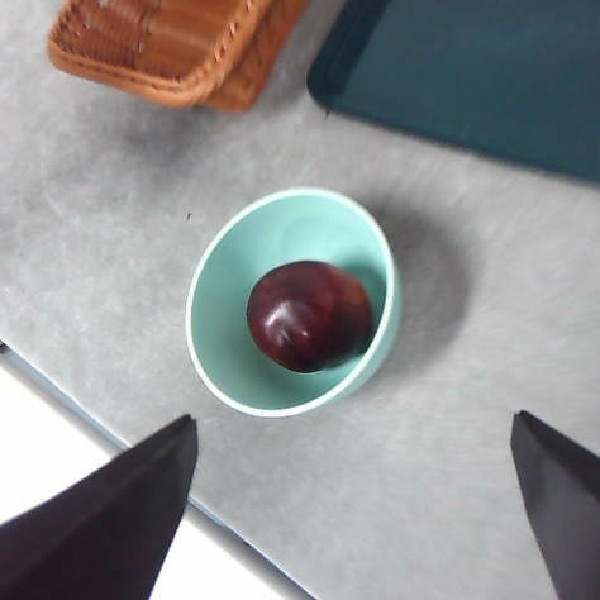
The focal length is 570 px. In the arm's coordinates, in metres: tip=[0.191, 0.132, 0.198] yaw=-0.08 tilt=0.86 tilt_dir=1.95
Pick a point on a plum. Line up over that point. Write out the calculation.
Plum: at (310, 317)
Where the gripper would land: (520, 482)
Gap right in the image ~ -0.081 m
Gap up in the image ~ 0.074 m
Image right, in the arm's axes = (cos(yaw), sin(yaw)) = (cos(-0.08), sin(-0.08)) = (0.997, -0.080)
Image up, in the arm's axes = (-sin(yaw), cos(yaw)) = (0.080, 0.997)
Move = gap right * image right + gap up * image up = -0.081 * (0.997, -0.080) + 0.074 * (0.080, 0.997) = (-0.075, 0.080) m
Target = tip + move = (0.191, 0.132) + (-0.075, 0.080) = (0.116, 0.212) m
Length of the move = sqrt((-0.075)**2 + 0.080**2) = 0.110 m
Lined up to begin with (within 0.02 m)? 0.110 >= 0.02, so no
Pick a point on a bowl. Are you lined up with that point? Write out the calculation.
Bowl: at (222, 265)
Where the gripper would land: (520, 482)
Gap right in the image ~ -0.140 m
Gap up in the image ~ 0.113 m
Image right, in the arm's axes = (cos(yaw), sin(yaw)) = (cos(-0.08), sin(-0.08)) = (0.997, -0.080)
Image up, in the arm's axes = (-sin(yaw), cos(yaw)) = (0.080, 0.997)
Move = gap right * image right + gap up * image up = -0.140 * (0.997, -0.080) + 0.113 * (0.080, 0.997) = (-0.131, 0.124) m
Target = tip + move = (0.191, 0.132) + (-0.131, 0.124) = (0.060, 0.256) m
Length of the move = sqrt((-0.131)**2 + 0.124**2) = 0.180 m
Lined up (within 0.02 m)? 0.180 >= 0.02, so no
